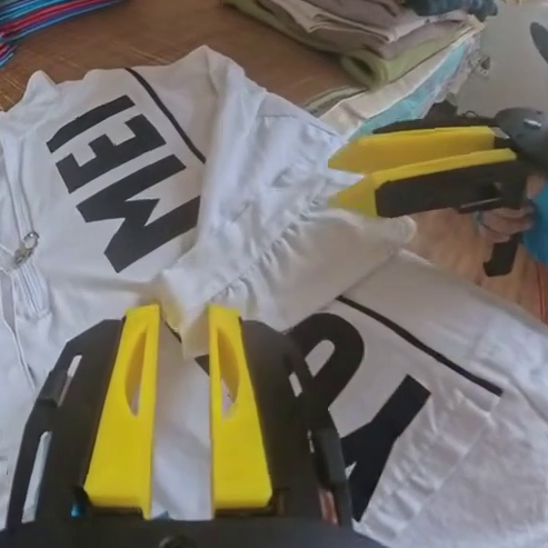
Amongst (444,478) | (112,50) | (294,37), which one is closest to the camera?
(444,478)

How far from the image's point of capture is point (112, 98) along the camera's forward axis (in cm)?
23.0

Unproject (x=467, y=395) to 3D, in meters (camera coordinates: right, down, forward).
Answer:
(0.112, 0.062, 0.154)

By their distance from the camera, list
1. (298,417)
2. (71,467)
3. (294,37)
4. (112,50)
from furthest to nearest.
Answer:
(294,37) → (112,50) → (298,417) → (71,467)

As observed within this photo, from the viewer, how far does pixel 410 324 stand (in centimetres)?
18.2

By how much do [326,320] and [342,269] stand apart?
36 mm

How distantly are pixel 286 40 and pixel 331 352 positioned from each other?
0.406 meters

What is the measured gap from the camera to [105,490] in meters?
0.049

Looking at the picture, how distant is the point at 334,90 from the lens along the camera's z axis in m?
0.326

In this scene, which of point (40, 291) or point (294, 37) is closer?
point (40, 291)

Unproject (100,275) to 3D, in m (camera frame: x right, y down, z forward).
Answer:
(-0.101, -0.001, 0.165)

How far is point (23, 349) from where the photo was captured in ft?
0.417

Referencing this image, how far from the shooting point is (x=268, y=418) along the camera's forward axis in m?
0.076

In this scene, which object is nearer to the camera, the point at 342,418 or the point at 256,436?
the point at 256,436

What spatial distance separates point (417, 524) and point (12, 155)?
0.382 meters

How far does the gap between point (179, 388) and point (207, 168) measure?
0.147 meters

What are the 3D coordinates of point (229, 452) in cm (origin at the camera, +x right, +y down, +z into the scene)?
(-0.9, 4.1, 6.5)

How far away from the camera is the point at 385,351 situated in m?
0.175

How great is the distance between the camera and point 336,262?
0.205m

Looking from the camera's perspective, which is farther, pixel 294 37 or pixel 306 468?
pixel 294 37

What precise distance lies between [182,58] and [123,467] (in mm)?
358

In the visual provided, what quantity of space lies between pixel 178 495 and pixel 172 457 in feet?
0.071

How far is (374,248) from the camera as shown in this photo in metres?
0.212
